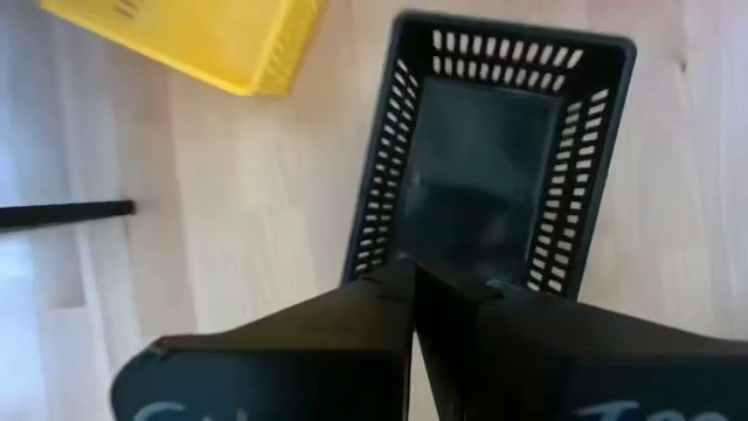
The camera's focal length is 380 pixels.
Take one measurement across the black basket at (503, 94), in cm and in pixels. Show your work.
Physical span ≈ 10.9 cm
Edge pixels: (372, 137), (604, 184)
Span in pixels = √((604 - 372)² + (184 - 137)²) = 237 px
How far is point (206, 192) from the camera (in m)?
0.265
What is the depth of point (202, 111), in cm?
26.4
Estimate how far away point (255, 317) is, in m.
0.260
